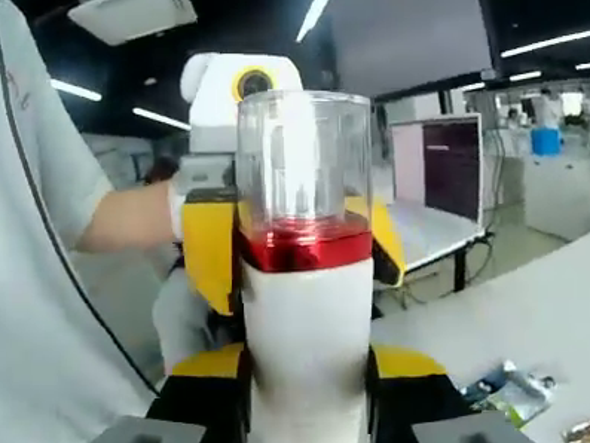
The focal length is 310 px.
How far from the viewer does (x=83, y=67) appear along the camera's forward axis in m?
2.96

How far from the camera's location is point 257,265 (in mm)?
89

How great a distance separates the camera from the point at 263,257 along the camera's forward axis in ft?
0.29

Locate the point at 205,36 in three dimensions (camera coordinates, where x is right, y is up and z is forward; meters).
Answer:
(-1.032, 2.070, 3.013)

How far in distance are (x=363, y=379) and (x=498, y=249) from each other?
278.4 cm

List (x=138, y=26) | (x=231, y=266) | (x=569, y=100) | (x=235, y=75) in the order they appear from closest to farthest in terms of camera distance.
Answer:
(x=231, y=266) → (x=235, y=75) → (x=138, y=26) → (x=569, y=100)

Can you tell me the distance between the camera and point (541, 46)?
10.738ft

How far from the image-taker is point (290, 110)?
0.253 feet

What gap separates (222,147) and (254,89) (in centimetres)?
4.1

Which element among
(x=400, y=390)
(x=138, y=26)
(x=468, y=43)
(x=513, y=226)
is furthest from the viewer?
(x=513, y=226)

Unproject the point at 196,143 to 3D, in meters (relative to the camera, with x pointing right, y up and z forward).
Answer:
(-0.061, 0.048, 0.185)

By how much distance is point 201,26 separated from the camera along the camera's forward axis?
2.77 m

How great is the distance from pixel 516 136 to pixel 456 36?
3.02 metres

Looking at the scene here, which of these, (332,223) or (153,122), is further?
(153,122)

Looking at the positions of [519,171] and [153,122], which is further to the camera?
[153,122]

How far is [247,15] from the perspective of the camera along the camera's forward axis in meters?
2.70

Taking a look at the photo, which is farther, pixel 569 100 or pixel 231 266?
pixel 569 100

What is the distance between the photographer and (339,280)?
3.41 inches

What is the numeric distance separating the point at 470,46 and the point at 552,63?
5.23m

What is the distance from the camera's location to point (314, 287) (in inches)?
3.36

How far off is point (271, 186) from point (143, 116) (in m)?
5.33

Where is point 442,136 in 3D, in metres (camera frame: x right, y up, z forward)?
(0.332, 0.192, 0.639)

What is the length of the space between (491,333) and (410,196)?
0.44 meters
